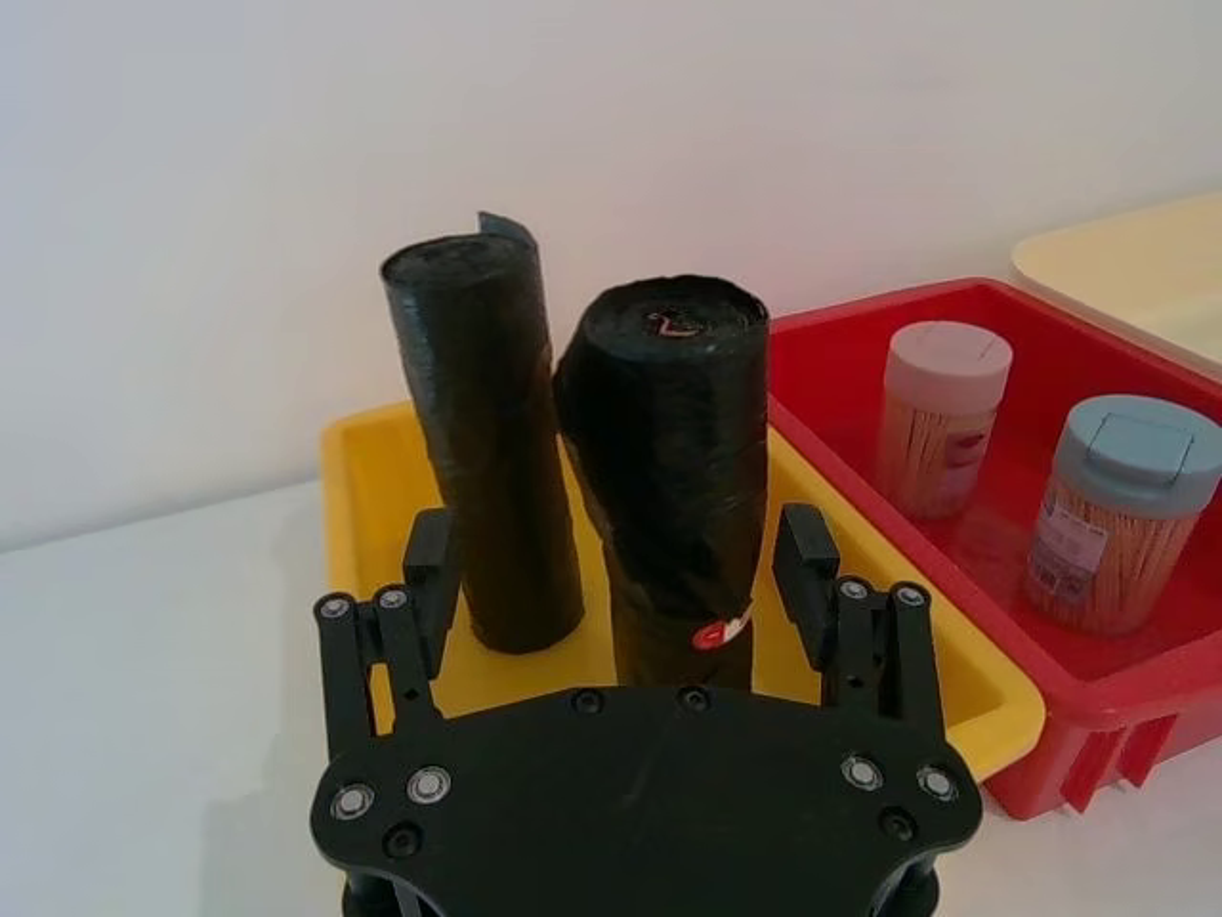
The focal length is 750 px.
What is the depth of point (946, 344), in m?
0.35
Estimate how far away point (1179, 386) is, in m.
0.34
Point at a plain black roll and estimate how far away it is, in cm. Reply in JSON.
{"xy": [480, 440], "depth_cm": 25.4}
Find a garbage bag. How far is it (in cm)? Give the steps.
Pixel: (669, 478)
Endpoints: (579, 482), (766, 482)
Size in the image = 766 - 579 = 187 px
Physical size ≈ 5.1 cm
Distance = focal length · physical size / size in the image = 750 · 5.1 / 187 = 20.5 cm
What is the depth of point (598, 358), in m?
0.18
